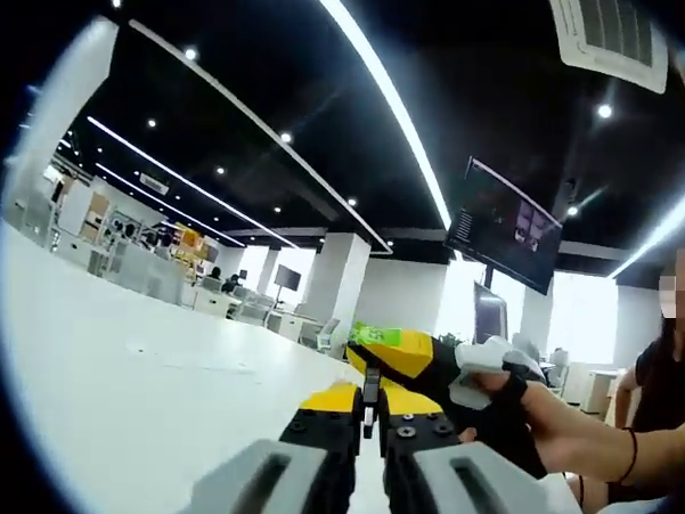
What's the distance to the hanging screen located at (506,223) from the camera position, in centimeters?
Roughly 73.5 cm from the viewpoint.
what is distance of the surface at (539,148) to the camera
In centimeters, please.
The surface at (539,148) sits about 171.5 cm away.
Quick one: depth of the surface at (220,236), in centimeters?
Estimated at 613.0 cm.
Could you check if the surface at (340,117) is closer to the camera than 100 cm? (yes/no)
No.
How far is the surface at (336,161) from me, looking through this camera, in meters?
Its depth is about 3.228 m.
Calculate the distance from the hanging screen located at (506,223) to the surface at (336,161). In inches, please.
Just about 112.8 in.
